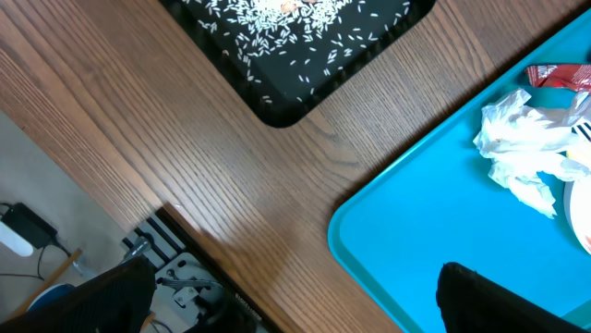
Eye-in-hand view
Looking at the black tray @ (278, 93), you'd find the gripper off to the right in this shot.
Direction to move the gripper sideways, toward the small red wrapper @ (569, 77): right.
